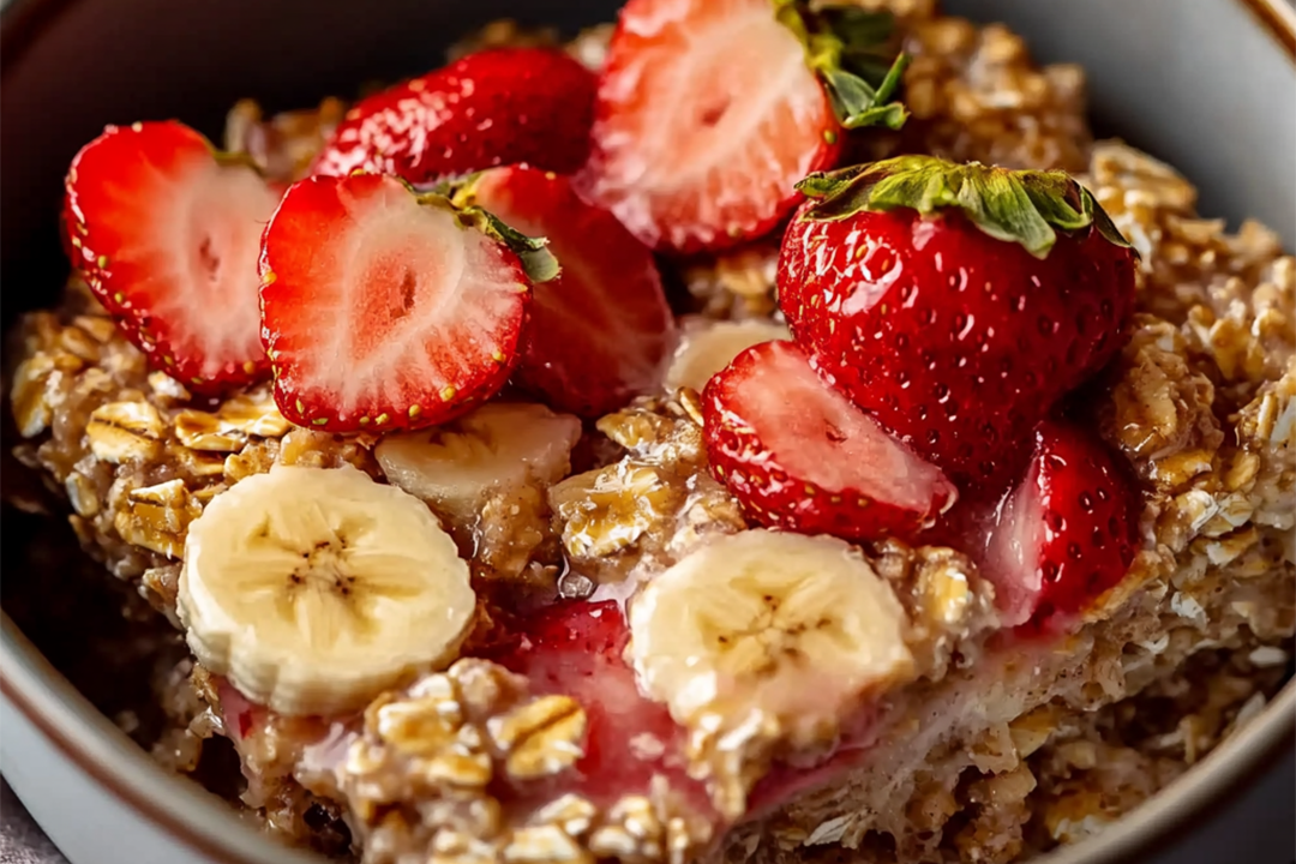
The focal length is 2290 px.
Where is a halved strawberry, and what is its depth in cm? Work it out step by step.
Position in the image: (388, 304)
Opposite edges: (261, 295), (525, 313)
Size in the image = √((525 − 261)² + (313 − 295)²) = 265 px
Real size ≈ 2.7 cm
Depth = focal length × real size / size in the image = 2290 × 2.7 / 265 = 23.3 cm
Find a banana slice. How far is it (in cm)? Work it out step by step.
Position in the image: (322, 589)
Opposite edges: (181, 580), (474, 600)
Size in the image = √((474 − 181)² + (600 − 580)²) = 294 px
Real size ≈ 2.9 cm
Depth = focal length × real size / size in the image = 2290 × 2.9 / 294 = 22.6 cm
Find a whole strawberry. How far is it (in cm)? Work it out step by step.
Position in the image: (955, 300)
Opposite edges: (784, 246), (1116, 349)
Size in the image = √((1116 − 784)² + (349 − 246)²) = 348 px
Real size ≈ 3.4 cm
Depth = focal length × real size / size in the image = 2290 × 3.4 / 348 = 22.4 cm
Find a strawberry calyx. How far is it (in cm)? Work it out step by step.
Position in the image: (966, 192)
Opposite edges: (797, 184), (1111, 221)
Size in the image = √((1111 − 797)² + (221 − 184)²) = 316 px
Real size ≈ 3.1 cm
Depth = focal length × real size / size in the image = 2290 × 3.1 / 316 = 22.5 cm
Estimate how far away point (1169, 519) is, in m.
0.236
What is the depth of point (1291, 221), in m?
0.274
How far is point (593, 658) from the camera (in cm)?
22.6
